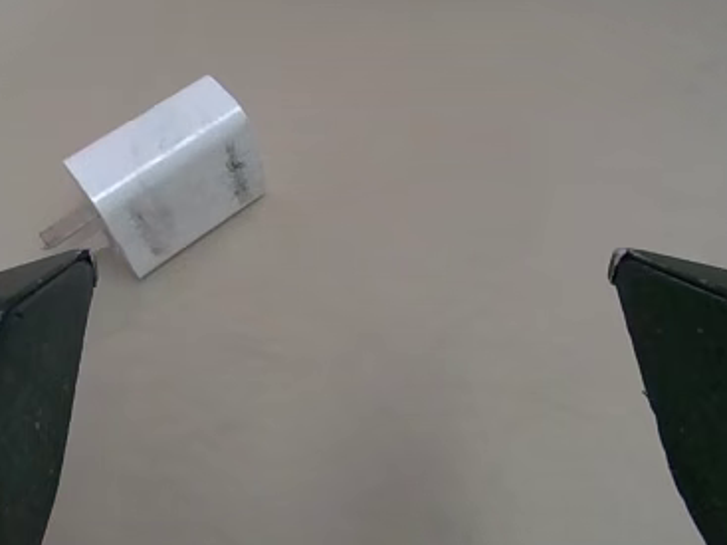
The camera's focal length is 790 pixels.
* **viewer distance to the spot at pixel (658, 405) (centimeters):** 10
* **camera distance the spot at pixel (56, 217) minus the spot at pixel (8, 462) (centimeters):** 16
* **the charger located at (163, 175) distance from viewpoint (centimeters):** 20
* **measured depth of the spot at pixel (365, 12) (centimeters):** 26
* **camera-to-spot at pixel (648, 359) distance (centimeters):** 10
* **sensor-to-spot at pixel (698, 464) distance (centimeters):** 9
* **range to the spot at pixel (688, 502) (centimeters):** 9
